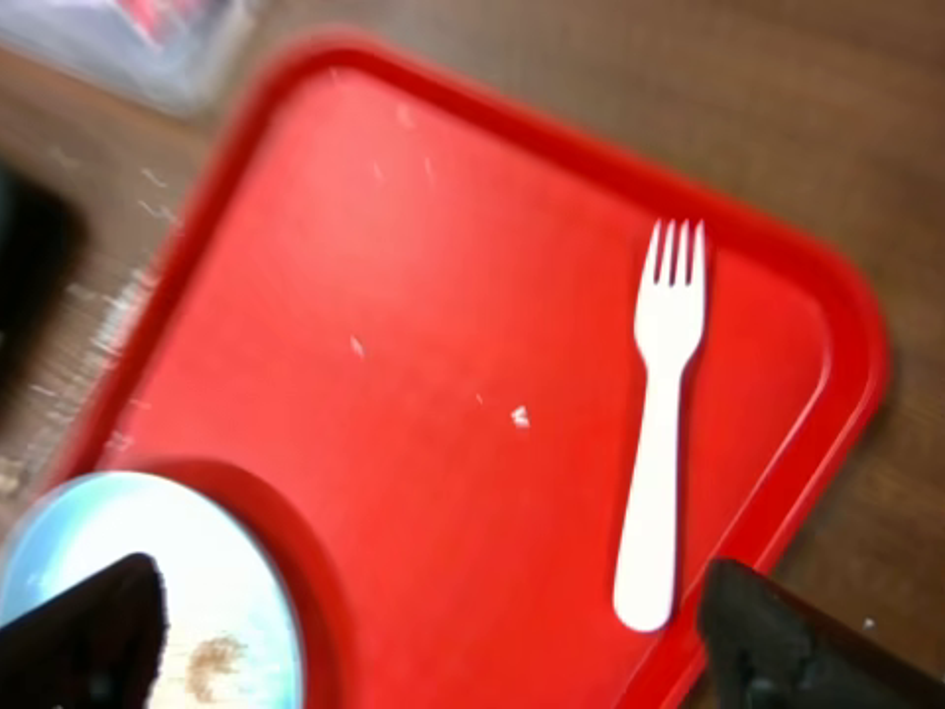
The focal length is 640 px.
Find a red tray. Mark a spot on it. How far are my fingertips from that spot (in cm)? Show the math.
Where the fingertips would meet: pixel (429, 587), depth ≈ 9.5 cm
Red tray: pixel (390, 302), depth ≈ 29.5 cm
Ahead = object depth − fingertip depth = 29.5 − 9.5 = 20.0 cm
Right of the fingertips ≈ -1.8 cm
Down from the fingertips ≈ -5.8 cm
Straight-line distance = √(ahead² + right² + down²) = √(20.0² + (-1.8)² + (-5.8)²) = 20.9 cm
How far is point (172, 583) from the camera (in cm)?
31.3
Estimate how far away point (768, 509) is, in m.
0.239
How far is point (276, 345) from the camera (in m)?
0.312
